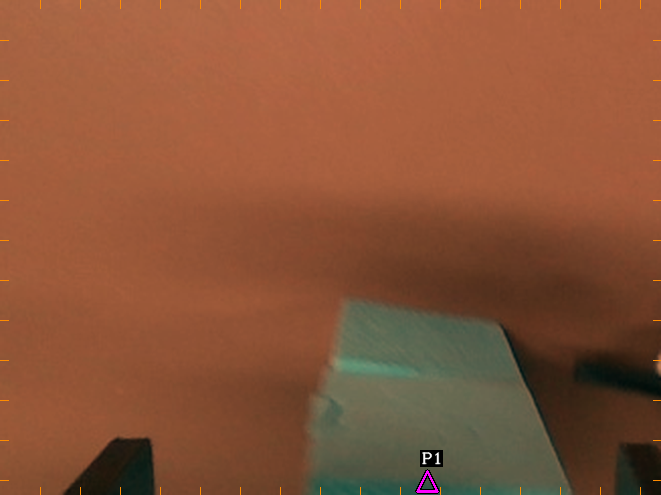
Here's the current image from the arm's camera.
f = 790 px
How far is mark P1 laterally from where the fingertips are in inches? right 0.3 inches
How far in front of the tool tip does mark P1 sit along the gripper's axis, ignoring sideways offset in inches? ~0.3 inches
